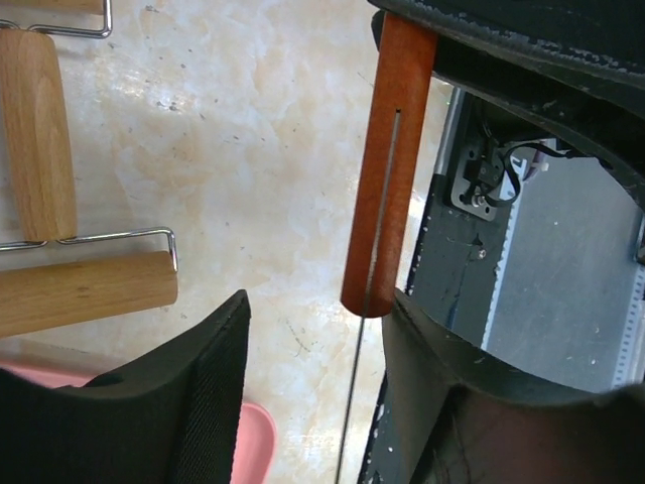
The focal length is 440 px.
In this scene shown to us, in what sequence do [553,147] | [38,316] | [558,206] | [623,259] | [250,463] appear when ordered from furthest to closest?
1. [623,259]
2. [558,206]
3. [553,147]
4. [250,463]
5. [38,316]

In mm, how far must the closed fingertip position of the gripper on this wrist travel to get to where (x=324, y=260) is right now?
169

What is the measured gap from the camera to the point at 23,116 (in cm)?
18.4

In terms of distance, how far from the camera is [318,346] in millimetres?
324

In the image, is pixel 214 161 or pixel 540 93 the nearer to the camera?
pixel 540 93

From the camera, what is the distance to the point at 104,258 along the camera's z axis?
21.8cm

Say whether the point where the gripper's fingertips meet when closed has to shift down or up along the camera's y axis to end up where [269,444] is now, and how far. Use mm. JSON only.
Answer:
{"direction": "down", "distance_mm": 118}

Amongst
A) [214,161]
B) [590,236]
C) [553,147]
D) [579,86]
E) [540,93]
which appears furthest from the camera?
[590,236]

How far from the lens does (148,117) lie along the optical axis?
238mm

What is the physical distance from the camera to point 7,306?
0.18 metres

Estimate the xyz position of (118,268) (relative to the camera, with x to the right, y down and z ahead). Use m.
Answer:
(-0.101, 0.013, 0.214)

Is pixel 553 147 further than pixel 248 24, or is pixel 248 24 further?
pixel 553 147

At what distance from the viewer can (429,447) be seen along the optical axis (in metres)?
0.08

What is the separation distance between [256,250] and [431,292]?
0.18 m

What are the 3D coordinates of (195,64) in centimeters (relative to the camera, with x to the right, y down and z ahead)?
(-7.4, -10.3, 24.9)

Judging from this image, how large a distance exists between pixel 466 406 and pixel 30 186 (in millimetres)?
202

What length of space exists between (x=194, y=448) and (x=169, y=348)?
2.4cm

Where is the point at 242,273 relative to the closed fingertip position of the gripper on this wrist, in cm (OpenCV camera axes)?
(-5.0, 0.1, 13.2)

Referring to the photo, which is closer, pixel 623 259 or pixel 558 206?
pixel 558 206

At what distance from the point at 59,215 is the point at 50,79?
6.0 centimetres

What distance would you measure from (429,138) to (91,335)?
290 mm

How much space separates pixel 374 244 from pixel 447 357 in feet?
0.11

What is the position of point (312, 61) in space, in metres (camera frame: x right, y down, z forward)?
(-0.007, -0.123, 0.295)

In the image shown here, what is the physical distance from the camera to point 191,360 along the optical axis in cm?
8.6

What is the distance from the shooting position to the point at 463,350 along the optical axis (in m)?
0.09

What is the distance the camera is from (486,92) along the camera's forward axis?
0.12 metres

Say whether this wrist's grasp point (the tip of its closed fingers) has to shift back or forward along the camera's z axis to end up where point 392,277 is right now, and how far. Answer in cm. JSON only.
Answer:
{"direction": "back", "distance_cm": 3.6}
